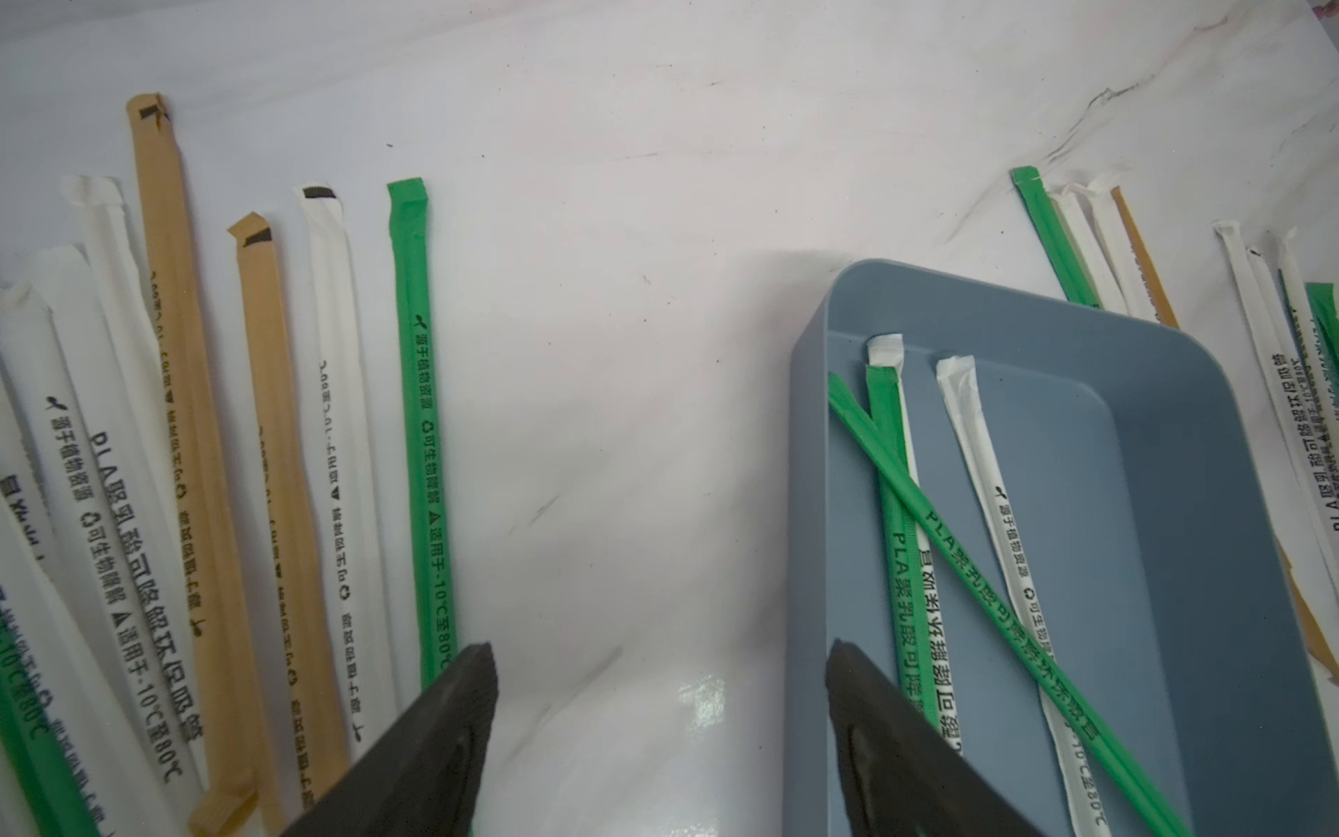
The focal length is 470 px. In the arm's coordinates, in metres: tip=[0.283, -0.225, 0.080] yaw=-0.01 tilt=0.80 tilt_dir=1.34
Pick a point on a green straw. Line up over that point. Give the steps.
Green straw: at (1137, 786)
Where the gripper would land: (621, 633)
Gap right in the picture ≈ 0.180 m
Gap up in the picture ≈ -0.050 m
Picture right, in the arm's axes = (cos(yaw), sin(yaw)) = (cos(-0.01), sin(-0.01)) = (1.000, -0.010)
Picture up, in the arm's axes = (-sin(yaw), cos(yaw)) = (0.010, 1.000)
Move = gap right * picture right + gap up * picture up = 0.180 * (1.000, -0.010) + (-0.050) * (0.010, 1.000) = (0.179, -0.052) m
New position = tip + move = (0.283, -0.225) + (0.179, -0.052) = (0.462, -0.277) m
Distance to move = sqrt(0.179^2 + (-0.052)^2) = 0.186 m
Lined up already (within 0.02 m)? 0.186 >= 0.02, so no
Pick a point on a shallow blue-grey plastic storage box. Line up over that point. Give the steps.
Shallow blue-grey plastic storage box: at (1113, 420)
Where the gripper would land: (621, 633)
Gap right in the picture ≈ 0.235 m
Gap up in the picture ≈ 0.080 m
Picture right, in the arm's axes = (cos(yaw), sin(yaw)) = (cos(-0.01), sin(-0.01)) = (1.000, -0.010)
Picture up, in the arm's axes = (-sin(yaw), cos(yaw)) = (0.010, 1.000)
Move = gap right * picture right + gap up * picture up = 0.235 * (1.000, -0.010) + 0.080 * (0.010, 1.000) = (0.236, 0.078) m
New position = tip + move = (0.283, -0.225) + (0.236, 0.078) = (0.519, -0.147) m
Distance to move = sqrt(0.236^2 + 0.078^2) = 0.249 m
Lined up already (within 0.02 m)? 0.249 >= 0.02, so no
